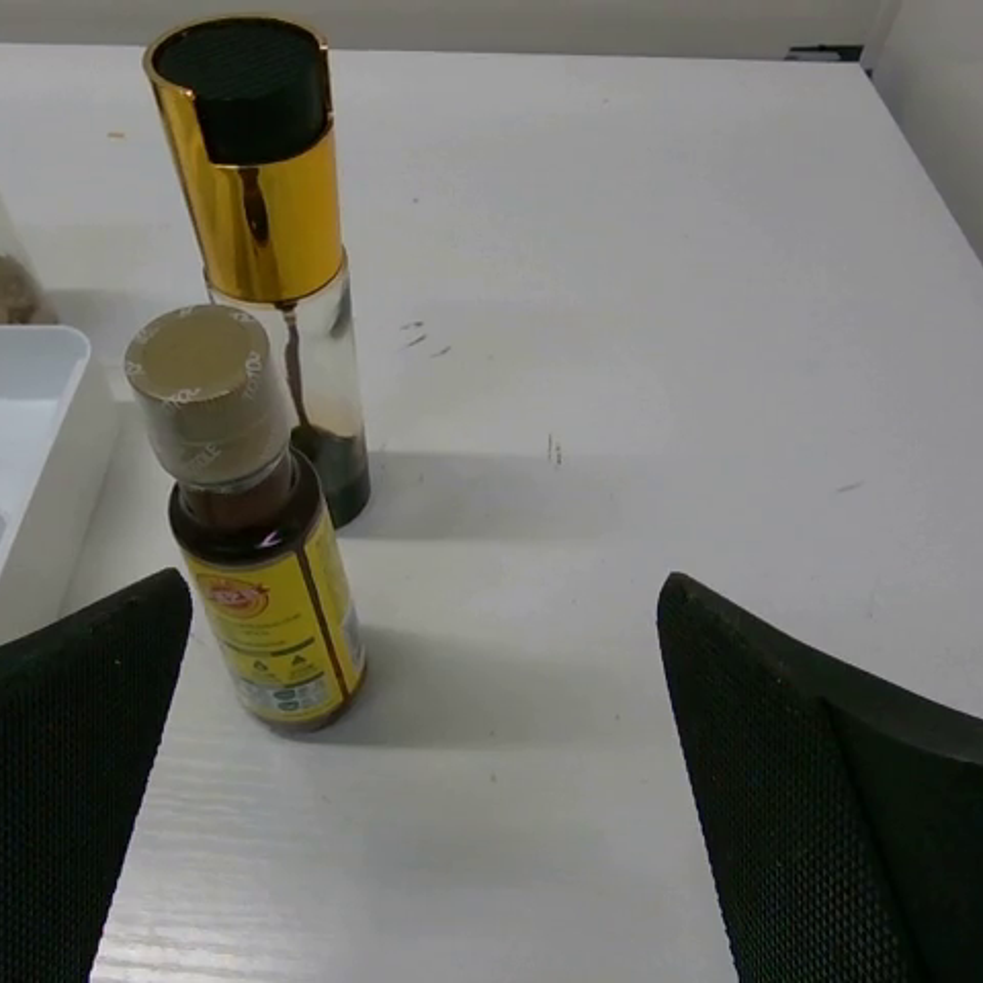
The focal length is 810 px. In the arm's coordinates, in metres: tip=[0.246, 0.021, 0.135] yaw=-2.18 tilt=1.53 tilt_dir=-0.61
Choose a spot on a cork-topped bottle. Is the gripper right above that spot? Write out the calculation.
Cork-topped bottle: pixel (263, 553)
Where the gripper would land: (444, 796)
Gap right in the picture ≈ -0.037 m
Gap up in the picture ≈ 0.021 m
Picture right, in the arm's axes = (cos(yaw), sin(yaw)) = (cos(-2.18), sin(-2.18)) = (-0.572, -0.820)
Picture up, in the arm's axes = (-sin(yaw), cos(yaw)) = (0.820, -0.572)
Move = gap right · picture right + gap up · picture up = -0.037 · (-0.572, -0.820) + 0.021 · (0.820, -0.572) = (0.038, 0.018) m
New position = tip + move = (0.246, 0.021) + (0.038, 0.018) = (0.284, 0.039) m
Distance to move = √(0.038² + 0.018²) = 0.042 m
Lined up (within 0.02 m)? 0.042 ≥ 0.02, so no
